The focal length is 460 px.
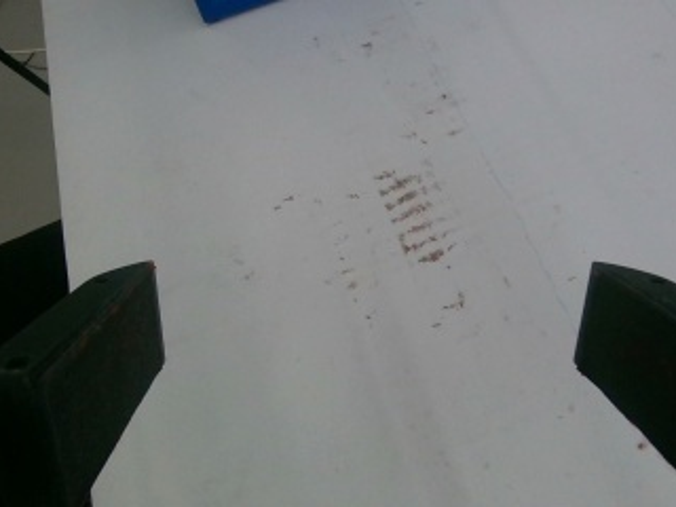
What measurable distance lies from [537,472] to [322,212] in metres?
0.199

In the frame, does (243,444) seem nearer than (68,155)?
Yes

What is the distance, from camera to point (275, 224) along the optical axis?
314 millimetres

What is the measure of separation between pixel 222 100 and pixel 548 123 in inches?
9.46

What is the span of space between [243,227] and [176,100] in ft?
0.421

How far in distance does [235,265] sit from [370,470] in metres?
0.151

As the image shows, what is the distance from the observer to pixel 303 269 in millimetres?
301

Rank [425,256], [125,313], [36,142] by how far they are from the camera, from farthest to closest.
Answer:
[36,142], [425,256], [125,313]

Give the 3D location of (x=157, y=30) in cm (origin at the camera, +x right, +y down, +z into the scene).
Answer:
(-15.5, -19.1, 38.7)

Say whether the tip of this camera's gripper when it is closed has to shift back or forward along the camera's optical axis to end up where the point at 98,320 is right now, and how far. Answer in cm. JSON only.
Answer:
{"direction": "back", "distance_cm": 4.2}

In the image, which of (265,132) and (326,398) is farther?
(265,132)

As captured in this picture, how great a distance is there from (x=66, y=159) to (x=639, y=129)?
41.7 centimetres

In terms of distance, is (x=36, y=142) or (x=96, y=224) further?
(x=36, y=142)

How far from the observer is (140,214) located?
32.5 centimetres

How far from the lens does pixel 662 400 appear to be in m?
0.077

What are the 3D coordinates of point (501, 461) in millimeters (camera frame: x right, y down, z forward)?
(89, 114, 253)

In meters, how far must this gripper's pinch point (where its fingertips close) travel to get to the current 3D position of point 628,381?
0.057

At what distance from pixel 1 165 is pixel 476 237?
132.1cm

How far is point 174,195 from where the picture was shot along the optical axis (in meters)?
0.328

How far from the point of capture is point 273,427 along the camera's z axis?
26.8cm

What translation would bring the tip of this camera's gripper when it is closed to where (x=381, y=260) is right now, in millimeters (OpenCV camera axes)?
(22, -2, 186)

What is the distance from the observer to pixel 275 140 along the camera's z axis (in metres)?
0.337

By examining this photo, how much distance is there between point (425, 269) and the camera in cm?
29.4

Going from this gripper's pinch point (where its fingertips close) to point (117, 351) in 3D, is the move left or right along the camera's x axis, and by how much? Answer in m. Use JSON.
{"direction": "left", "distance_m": 0.042}

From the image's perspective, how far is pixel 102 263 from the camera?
1.031ft

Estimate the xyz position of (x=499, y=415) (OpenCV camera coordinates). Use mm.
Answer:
(91, 91, 261)

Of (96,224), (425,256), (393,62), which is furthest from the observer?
(393,62)
